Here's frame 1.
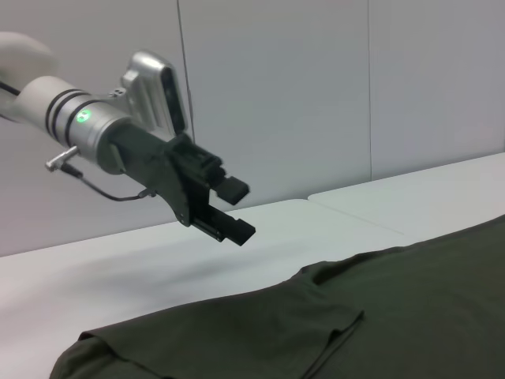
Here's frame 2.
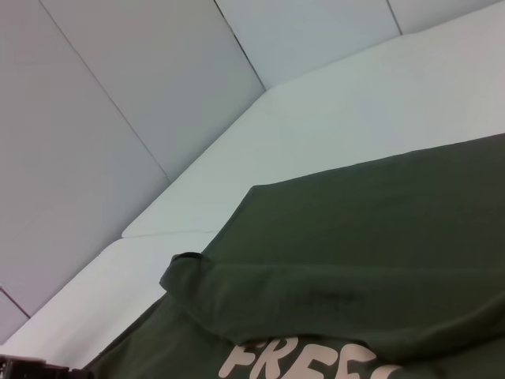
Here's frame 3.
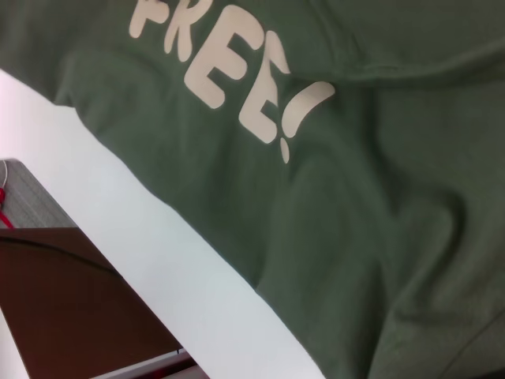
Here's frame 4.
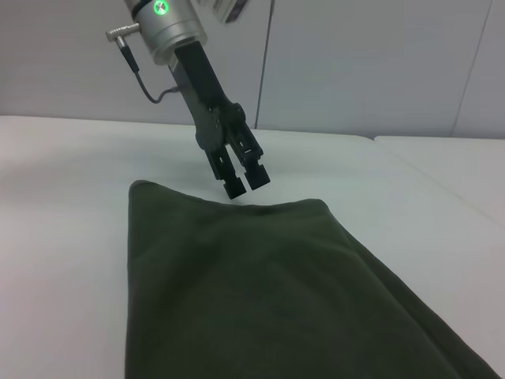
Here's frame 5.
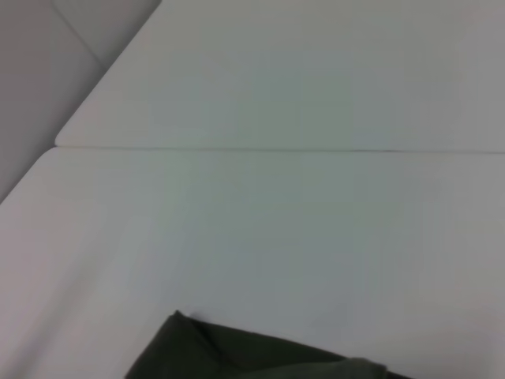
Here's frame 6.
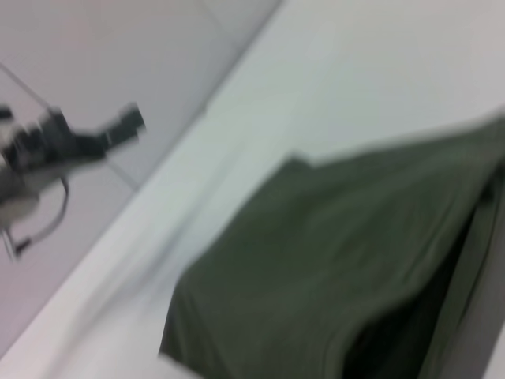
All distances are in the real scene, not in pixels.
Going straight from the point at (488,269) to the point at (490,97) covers 17.1 cm.
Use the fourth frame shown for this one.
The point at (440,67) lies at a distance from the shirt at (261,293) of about 66.1 cm.
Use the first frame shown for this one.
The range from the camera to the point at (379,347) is 40.8 cm.
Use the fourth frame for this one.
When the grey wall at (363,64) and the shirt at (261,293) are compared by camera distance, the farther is the grey wall.
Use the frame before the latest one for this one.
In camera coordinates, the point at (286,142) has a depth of 50.6 cm.
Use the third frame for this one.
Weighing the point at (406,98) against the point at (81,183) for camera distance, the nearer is the point at (406,98).
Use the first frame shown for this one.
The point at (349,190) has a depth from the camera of 97.3 cm.
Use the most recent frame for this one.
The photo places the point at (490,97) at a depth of 37.8 cm.
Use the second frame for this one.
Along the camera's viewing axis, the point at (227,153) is 100.8 cm out.
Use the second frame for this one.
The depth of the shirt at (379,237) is 45.7 cm.
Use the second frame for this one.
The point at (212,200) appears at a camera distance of 81.9 cm.
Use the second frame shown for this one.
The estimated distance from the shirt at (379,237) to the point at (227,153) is 59.2 cm.
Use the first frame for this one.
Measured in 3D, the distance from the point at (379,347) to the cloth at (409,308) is 8.0 cm.
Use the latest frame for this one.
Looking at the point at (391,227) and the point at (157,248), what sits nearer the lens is the point at (391,227).
